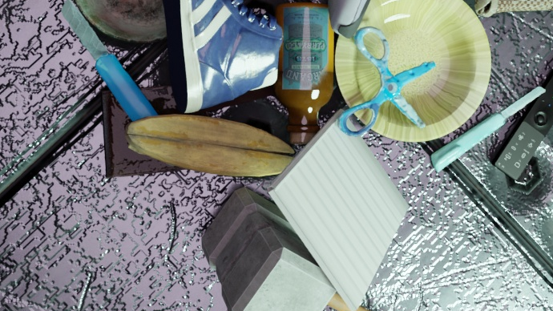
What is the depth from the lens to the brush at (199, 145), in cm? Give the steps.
Opposite edges: (125, 130), (292, 158)
True span across the line of sight ≈ 18.5 cm
Apparent span = √((292 − 125)² + (158 − 130)²) = 169 px
Focal length ≈ 740 px
Depth = focal length × true span / apparent span = 740 × 18.5 / 169 = 81.0 cm
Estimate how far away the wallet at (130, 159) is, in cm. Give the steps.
Opposite edges: (143, 87), (143, 175)
True span across the line of sight ≈ 9.9 cm
Apparent span = 175 − 87 = 88 px
Depth = focal length × true span / apparent span = 740 × 9.9 / 88 = 83.2 cm
